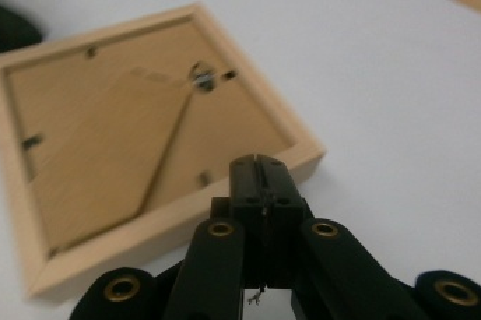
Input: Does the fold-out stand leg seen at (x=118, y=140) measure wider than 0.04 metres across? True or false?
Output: true
